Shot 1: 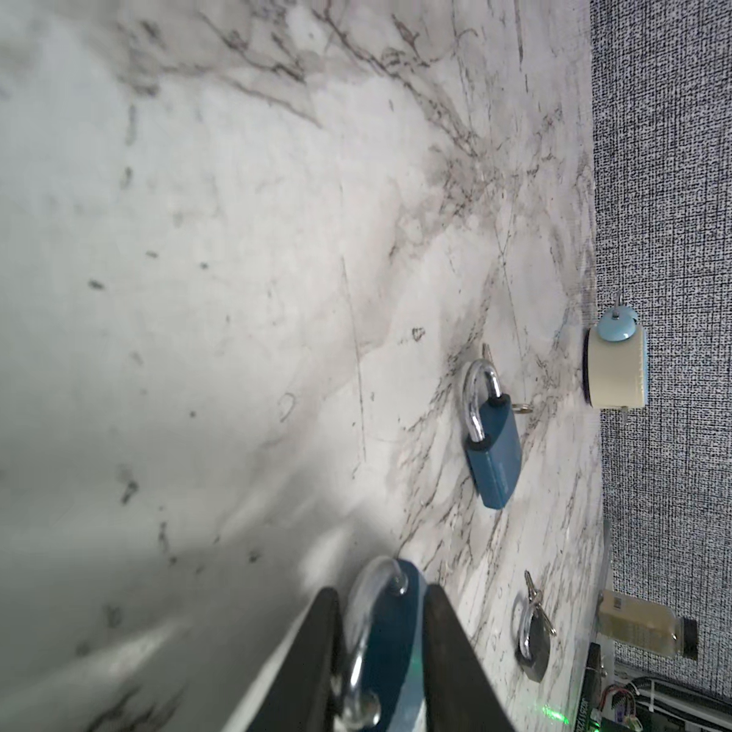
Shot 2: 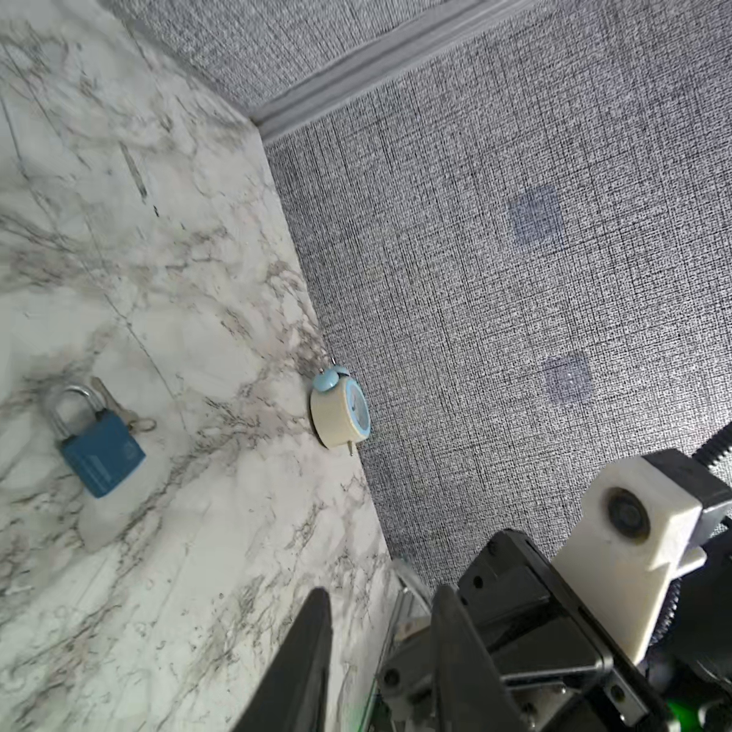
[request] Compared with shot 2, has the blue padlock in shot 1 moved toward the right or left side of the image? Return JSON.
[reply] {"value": "right"}
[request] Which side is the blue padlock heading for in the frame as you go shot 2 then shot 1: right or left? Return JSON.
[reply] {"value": "right"}
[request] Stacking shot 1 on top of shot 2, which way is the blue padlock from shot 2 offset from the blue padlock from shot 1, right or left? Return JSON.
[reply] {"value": "left"}
